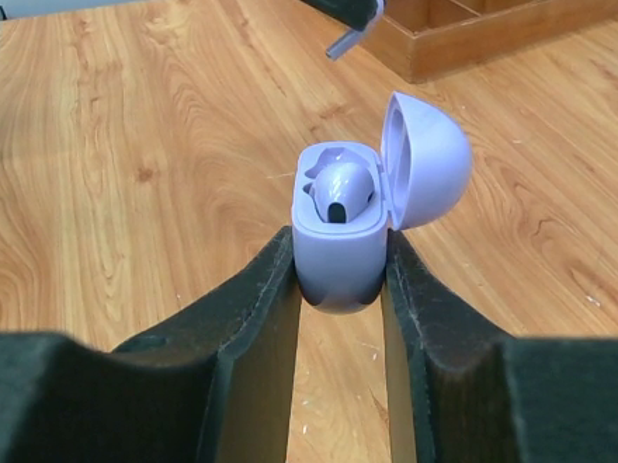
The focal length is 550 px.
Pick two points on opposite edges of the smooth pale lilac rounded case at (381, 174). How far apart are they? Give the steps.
Real span ~ 4.6 cm
Endpoints: (298, 272), (437, 109)
Apparent span = sqrt((437 - 298)**2 + (272 - 109)**2) = 214 px
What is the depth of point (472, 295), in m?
0.340
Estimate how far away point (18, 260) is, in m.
0.352
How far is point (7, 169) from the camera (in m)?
0.420
